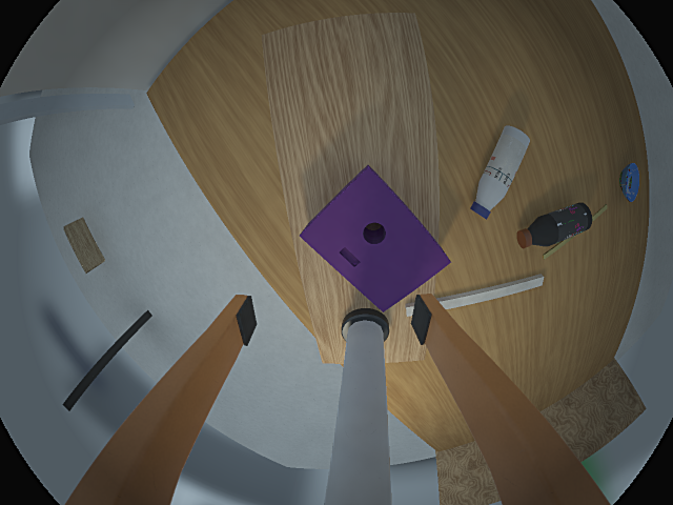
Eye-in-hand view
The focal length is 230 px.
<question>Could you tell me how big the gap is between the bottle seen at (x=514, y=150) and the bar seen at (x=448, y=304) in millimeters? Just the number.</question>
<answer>141</answer>
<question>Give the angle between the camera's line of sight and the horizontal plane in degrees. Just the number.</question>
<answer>64</answer>
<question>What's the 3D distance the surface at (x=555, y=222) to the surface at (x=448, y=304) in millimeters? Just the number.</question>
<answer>238</answer>
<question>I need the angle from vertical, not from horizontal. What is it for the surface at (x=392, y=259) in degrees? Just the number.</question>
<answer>90</answer>
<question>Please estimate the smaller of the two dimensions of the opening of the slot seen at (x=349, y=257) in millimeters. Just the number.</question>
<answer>12</answer>
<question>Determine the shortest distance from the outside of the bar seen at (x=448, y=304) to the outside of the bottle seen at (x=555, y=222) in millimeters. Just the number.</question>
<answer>79</answer>
